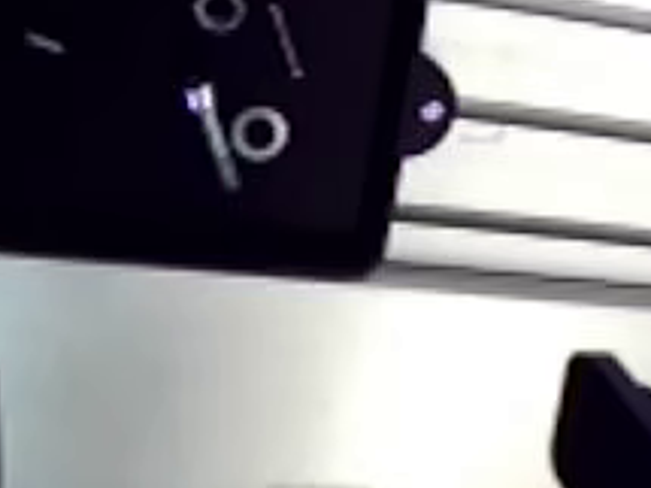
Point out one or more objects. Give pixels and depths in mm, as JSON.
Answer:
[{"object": "bolt", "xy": [213, 137], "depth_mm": 474}, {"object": "tray", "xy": [10, 159], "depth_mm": 467}]

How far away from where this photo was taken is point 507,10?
48.5 centimetres

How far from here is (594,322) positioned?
540mm

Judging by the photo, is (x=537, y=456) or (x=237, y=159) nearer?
(x=237, y=159)

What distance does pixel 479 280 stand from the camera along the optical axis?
1.738ft

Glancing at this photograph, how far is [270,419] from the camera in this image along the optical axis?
1.750 ft

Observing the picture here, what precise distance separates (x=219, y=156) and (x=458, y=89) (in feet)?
0.352

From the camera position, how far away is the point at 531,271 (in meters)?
0.537

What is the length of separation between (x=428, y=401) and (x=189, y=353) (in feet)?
0.382

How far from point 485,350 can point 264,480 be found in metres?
0.121

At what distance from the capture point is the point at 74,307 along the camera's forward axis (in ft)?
1.624

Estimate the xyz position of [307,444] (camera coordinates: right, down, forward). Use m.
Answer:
(-0.008, 0.093, 0.543)

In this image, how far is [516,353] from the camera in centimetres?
54.0

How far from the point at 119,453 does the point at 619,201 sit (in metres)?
0.259

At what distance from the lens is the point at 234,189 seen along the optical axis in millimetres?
485

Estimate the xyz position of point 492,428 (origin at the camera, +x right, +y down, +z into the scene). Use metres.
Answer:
(0.082, 0.088, 0.556)

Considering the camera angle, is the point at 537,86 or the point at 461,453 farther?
the point at 461,453

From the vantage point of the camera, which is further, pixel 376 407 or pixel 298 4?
pixel 376 407
